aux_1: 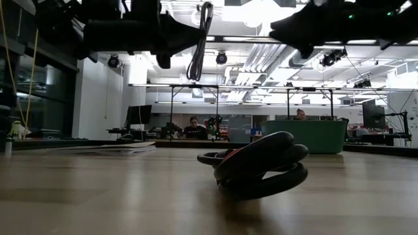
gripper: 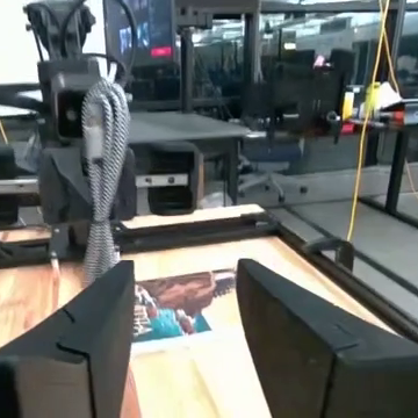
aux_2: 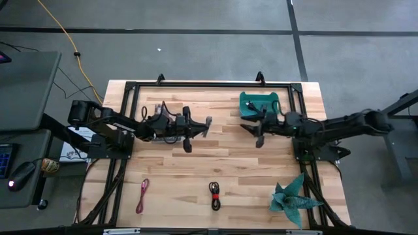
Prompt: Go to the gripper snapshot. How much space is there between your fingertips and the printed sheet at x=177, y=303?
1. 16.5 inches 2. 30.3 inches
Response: 1

